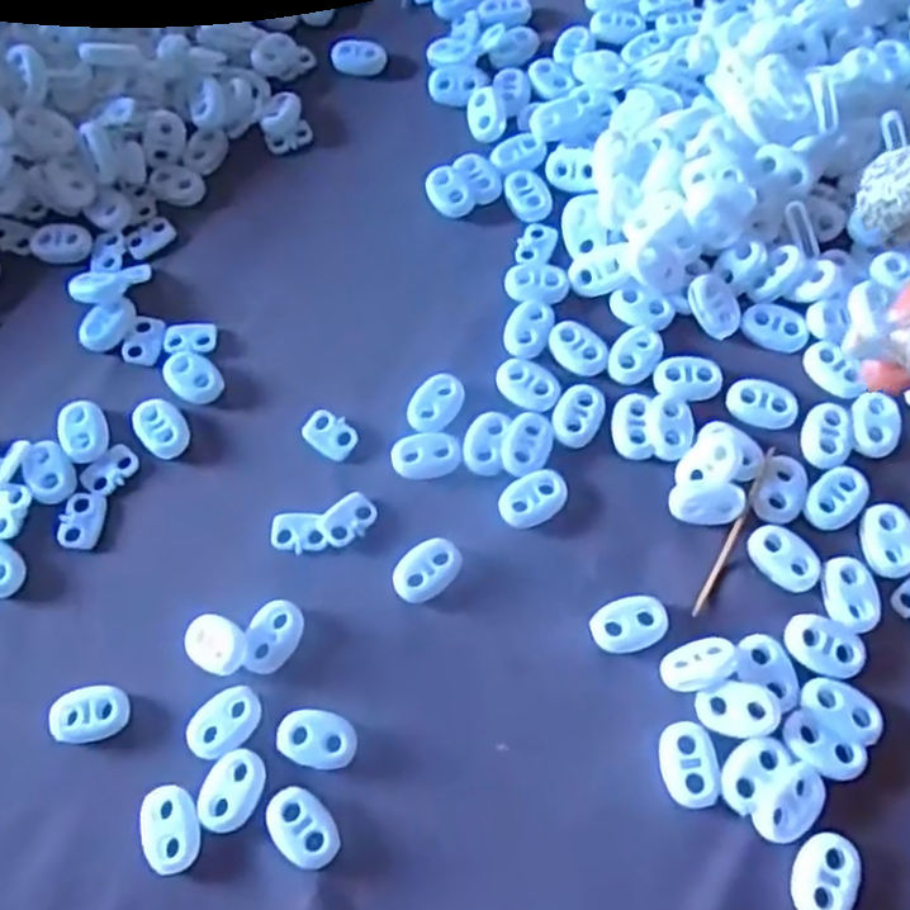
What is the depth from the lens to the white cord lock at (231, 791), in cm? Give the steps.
Edge pixels: (251, 751), (211, 832)
True span across the view ≈ 2.5 cm
Apparent span = sqrt((251 - 211)^2 + (832 - 751)^2) = 90 px
Focal length ≈ 880 px
Depth = focal length * true span / apparent span = 880 * 2.5 / 90 = 24.4 cm
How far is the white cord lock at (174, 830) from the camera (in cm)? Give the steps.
Edge pixels: (170, 785), (170, 876)
True span across the view ≈ 2.5 cm
Apparent span = 876 - 785 = 91 px
Depth = focal length * true span / apparent span = 880 * 2.5 / 91 = 24.2 cm
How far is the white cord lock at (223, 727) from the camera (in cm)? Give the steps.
Edge pixels: (191, 752), (257, 695)
True span across the view ≈ 2.5 cm
Apparent span = sqrt((257 - 191)^2 + (752 - 695)^2) = 87 px
Depth = focal length * true span / apparent span = 880 * 2.5 / 87 = 25.3 cm
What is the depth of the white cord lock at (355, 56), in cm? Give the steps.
Edge pixels: (329, 55), (388, 59)
True span across the view ≈ 2.4 cm
Apparent span = sqrt((388 - 329)^2 + (59 - 55)^2) = 59 px
Depth = focal length * true span / apparent span = 880 * 2.4 / 59 = 35.8 cm
